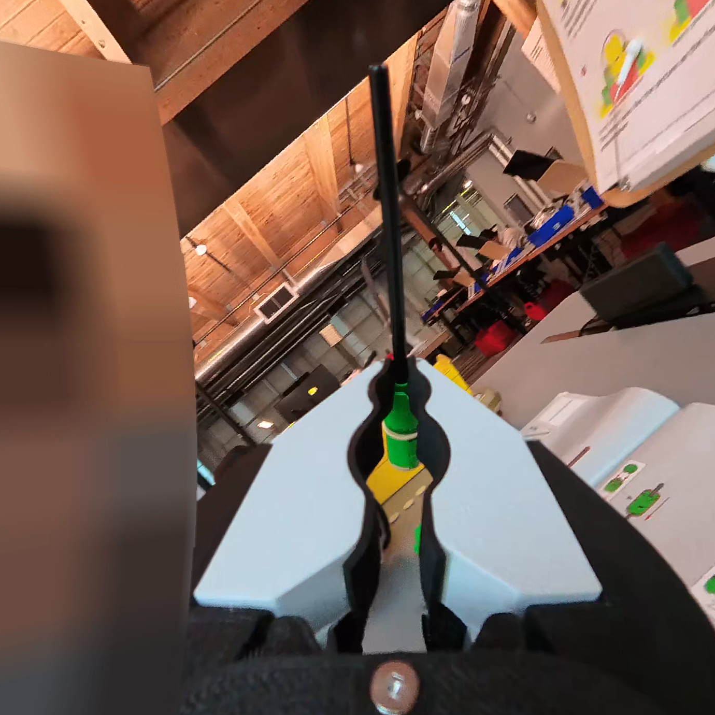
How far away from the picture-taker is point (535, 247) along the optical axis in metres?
3.110

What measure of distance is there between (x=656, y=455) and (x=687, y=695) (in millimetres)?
250

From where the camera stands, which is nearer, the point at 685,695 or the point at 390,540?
the point at 685,695

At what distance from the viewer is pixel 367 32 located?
307.1 cm

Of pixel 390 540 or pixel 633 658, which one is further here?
pixel 390 540

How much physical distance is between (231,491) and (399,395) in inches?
2.83

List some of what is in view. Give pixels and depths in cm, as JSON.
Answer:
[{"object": "printed sheet", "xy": [713, 34], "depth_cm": 25.1}, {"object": "long black axle", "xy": [387, 222], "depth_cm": 11.4}]

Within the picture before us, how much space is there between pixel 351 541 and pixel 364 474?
34 mm

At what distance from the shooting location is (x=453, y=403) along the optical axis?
105mm

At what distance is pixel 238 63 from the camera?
3.098m

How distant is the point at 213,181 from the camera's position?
3072 mm

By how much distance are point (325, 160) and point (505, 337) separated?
302.2 cm

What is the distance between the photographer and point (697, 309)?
0.387m

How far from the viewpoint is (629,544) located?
6.4 cm

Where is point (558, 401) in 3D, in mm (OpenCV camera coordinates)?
(231, 53, 447)

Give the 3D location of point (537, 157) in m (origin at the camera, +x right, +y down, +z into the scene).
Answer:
(1.010, -1.087, 2.326)

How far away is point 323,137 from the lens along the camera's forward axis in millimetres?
4809

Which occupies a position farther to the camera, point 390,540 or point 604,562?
point 390,540
